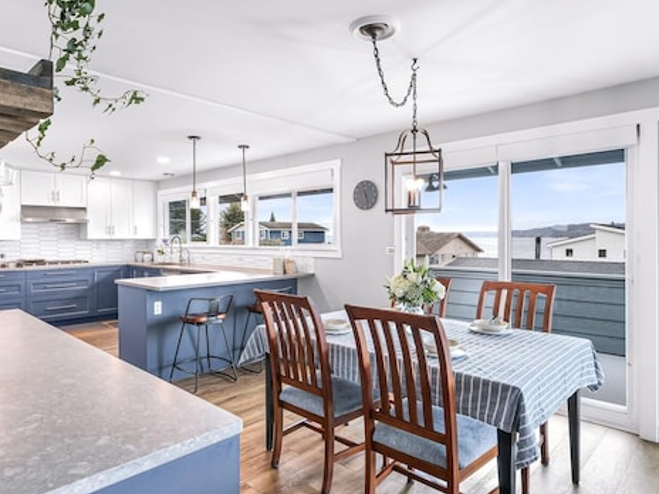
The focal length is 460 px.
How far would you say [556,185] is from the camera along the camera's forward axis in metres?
3.56

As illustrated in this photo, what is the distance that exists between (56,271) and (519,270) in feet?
19.1

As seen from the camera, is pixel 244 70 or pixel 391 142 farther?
pixel 391 142

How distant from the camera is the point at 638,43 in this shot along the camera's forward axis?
249 centimetres

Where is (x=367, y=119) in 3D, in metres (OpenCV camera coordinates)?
(0.31, -1.08, 3.90)

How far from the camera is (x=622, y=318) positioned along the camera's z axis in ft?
11.7

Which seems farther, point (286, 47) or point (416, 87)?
point (416, 87)

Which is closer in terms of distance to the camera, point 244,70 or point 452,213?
point 244,70

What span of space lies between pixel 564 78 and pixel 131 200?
6371 millimetres

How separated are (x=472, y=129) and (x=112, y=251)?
6.13 metres

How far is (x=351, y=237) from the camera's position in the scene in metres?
4.65

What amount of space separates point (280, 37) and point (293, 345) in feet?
5.20

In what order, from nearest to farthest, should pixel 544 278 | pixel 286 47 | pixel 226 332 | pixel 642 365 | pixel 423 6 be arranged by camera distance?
pixel 423 6 → pixel 286 47 → pixel 642 365 → pixel 544 278 → pixel 226 332

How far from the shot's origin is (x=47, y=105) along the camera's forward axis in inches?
29.4

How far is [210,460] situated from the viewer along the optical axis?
0.93 meters

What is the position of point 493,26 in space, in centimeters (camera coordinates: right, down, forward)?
(78, -106, 222)

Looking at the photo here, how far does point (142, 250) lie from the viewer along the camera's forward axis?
7757 millimetres

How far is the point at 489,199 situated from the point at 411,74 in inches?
57.1

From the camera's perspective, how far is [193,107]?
3424mm

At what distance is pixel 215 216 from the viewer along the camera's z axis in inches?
257

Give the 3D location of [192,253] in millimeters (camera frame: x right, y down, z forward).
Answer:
(-2115, 99, 6901)

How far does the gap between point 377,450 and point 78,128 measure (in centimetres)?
367

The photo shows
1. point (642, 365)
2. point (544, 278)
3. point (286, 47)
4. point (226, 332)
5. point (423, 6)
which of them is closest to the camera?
point (423, 6)
